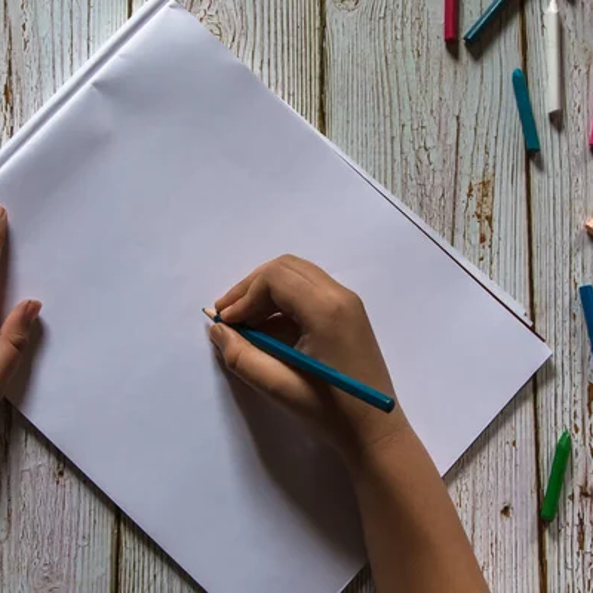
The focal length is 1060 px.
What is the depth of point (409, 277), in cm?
56.3
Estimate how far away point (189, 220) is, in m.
0.55
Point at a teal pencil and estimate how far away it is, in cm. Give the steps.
Position in the image: (310, 365)
Opposite edges: (202, 310), (395, 406)
Size in pixels = √((395 - 202)² + (406 - 310)²) = 216 px
Real size ≈ 10.2 cm
Depth = focal length × real size / size in pixels = 1060 × 10.2 / 216 = 50.1 cm
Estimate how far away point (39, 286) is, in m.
0.55
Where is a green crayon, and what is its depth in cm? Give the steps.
Position in the image: (556, 476)
Opposite edges: (546, 519), (567, 430)
Size in pixels = √((567 - 546)² + (519 - 430)²) = 91 px
Real size ≈ 4.9 cm
Depth = focal length × real size / size in pixels = 1060 × 4.9 / 91 = 57.1 cm
